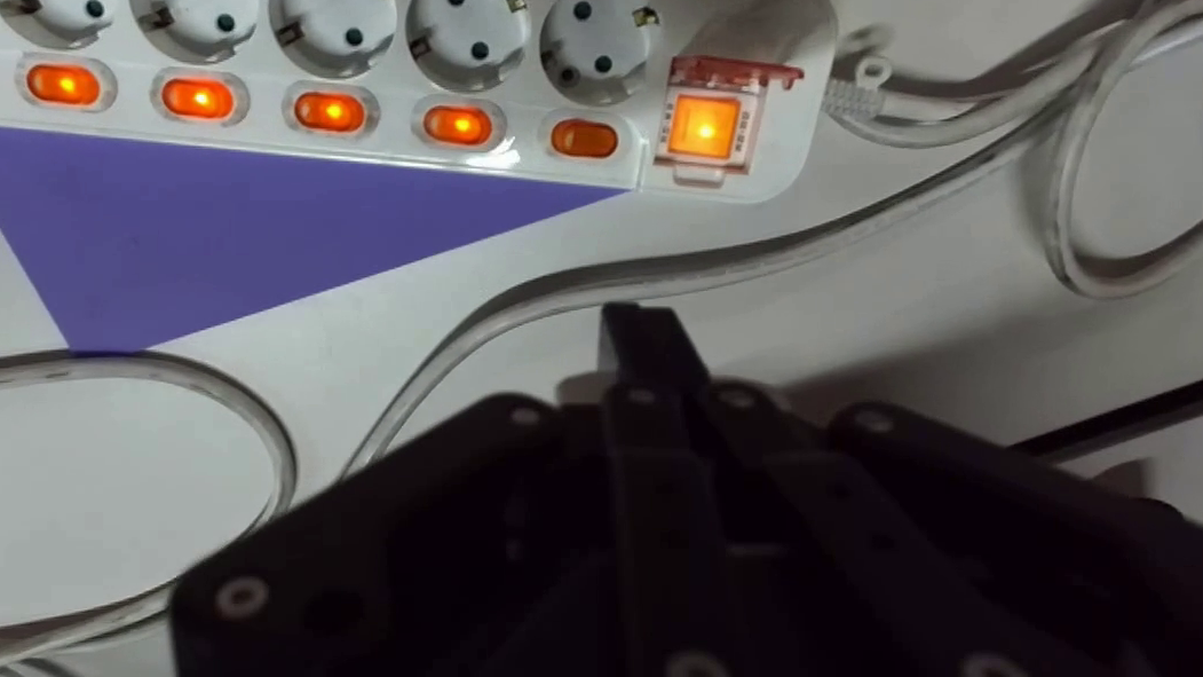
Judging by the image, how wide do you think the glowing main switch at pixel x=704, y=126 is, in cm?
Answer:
2 centimetres
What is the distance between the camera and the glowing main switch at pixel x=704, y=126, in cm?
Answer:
27 centimetres
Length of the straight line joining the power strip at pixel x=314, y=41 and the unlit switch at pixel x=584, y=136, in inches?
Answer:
4 inches
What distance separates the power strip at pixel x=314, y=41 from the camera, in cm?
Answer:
28 centimetres
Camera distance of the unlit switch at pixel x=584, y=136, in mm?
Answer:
278 millimetres
